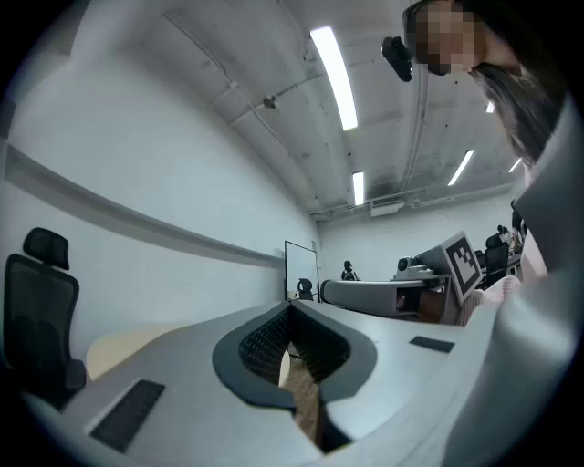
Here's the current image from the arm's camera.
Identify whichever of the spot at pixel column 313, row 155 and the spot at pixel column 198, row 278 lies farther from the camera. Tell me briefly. I'd go with the spot at pixel column 313, row 155.
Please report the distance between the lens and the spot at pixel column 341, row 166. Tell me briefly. It's about 2.57 m away.
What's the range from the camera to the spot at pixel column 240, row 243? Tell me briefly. About 1.42 m.
